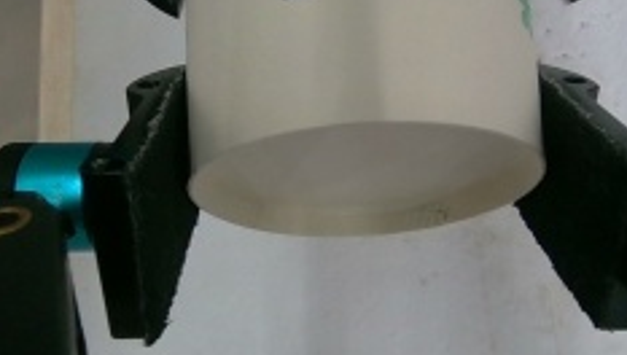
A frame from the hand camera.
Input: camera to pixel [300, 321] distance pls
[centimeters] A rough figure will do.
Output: About 20 centimeters.
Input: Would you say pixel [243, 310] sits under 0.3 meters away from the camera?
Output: yes
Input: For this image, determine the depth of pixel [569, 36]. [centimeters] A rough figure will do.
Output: Around 23 centimeters.
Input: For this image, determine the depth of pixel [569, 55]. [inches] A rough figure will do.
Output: It's roughly 9 inches from the lens.
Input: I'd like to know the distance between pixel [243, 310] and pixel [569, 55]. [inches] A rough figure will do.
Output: Roughly 6 inches.
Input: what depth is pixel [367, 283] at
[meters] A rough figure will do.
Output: 0.21 meters or so.
